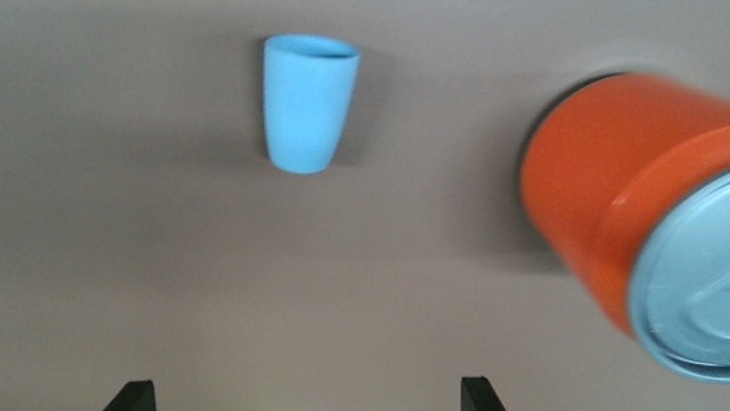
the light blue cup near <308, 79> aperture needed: 7 cm.
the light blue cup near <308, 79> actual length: 12 cm.
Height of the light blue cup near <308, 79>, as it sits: 7 cm.
